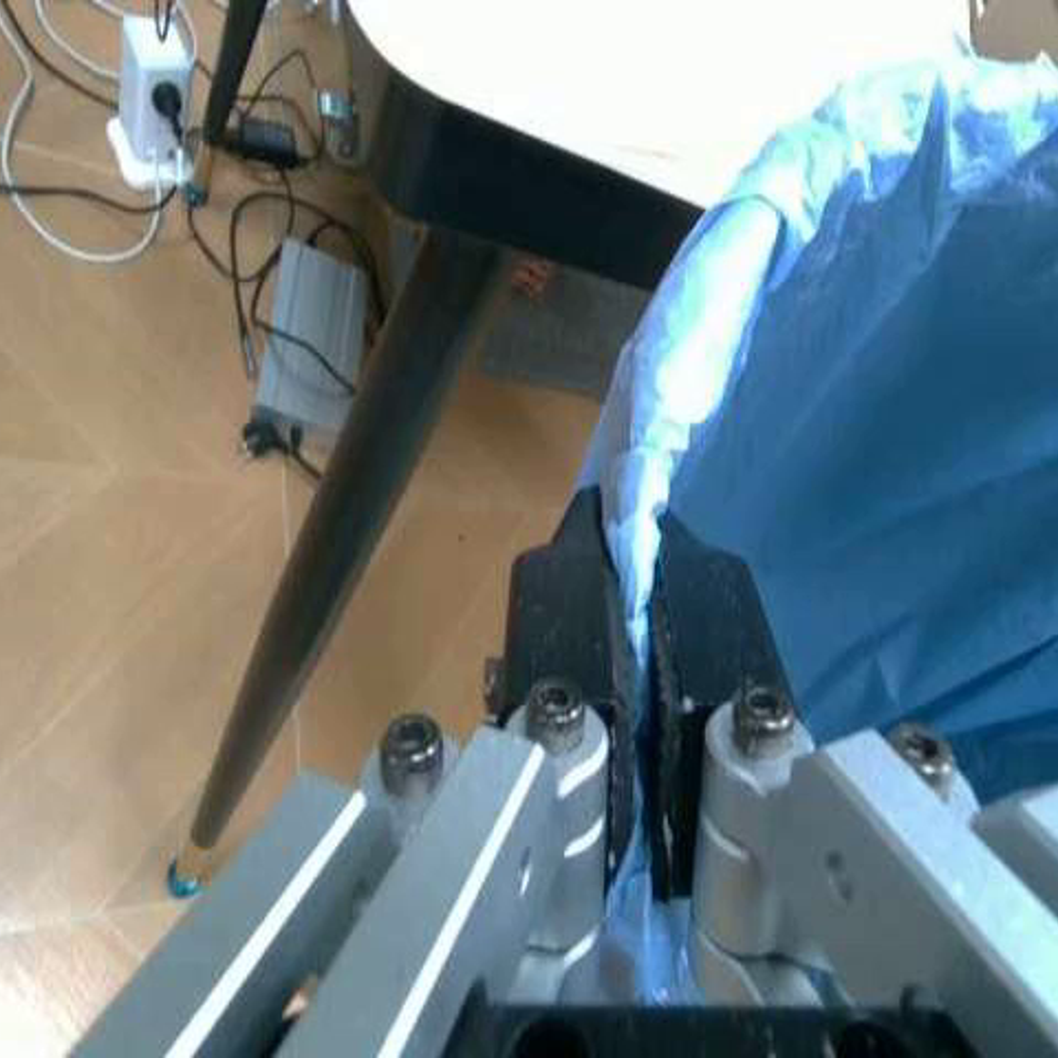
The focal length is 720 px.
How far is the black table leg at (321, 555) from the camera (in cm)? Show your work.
True size ≈ 4.5 cm
Edges: (294, 544), (361, 572)
Size in pixels = √((361 − 294)² + (572 − 544)²) = 73 px
Depth = focal length × true size / size in pixels = 720 × 4.5 / 73 = 44.4 cm
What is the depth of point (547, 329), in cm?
122.3
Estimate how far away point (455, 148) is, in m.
0.225
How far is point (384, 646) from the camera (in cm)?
96.6
